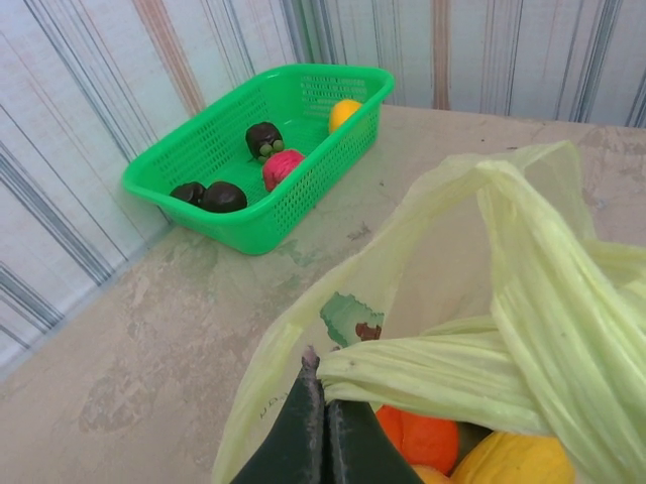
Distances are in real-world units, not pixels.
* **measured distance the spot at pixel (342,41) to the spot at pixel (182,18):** 31.3 cm
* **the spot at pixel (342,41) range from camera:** 75.0 cm
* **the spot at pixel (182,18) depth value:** 56.3 cm
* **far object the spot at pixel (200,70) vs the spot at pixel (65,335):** the spot at pixel (200,70)
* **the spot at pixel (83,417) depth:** 38.9 cm
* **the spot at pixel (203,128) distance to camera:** 61.6 cm
